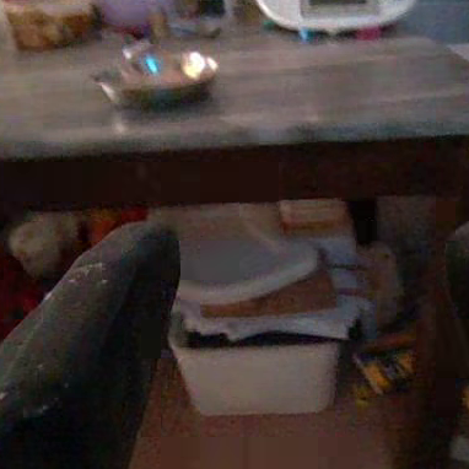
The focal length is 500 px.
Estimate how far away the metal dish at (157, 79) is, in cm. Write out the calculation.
Actual span ≈ 12.5 cm
Opposite edges: (95, 79), (213, 79)
Span in the image = 213 − 95 = 118 px
Distance = focal length × actual span ÷ span in the image = 500 × 12.5 ÷ 118 = 53.0 cm
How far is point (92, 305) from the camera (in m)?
0.067
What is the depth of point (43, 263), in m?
1.005
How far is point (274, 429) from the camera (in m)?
0.985
